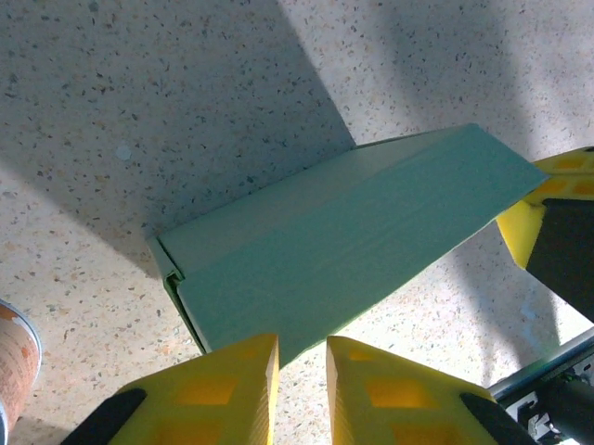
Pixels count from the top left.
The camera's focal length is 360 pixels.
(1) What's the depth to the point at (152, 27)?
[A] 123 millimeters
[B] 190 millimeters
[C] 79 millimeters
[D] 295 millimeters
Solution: B
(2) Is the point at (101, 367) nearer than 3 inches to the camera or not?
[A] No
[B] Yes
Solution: A
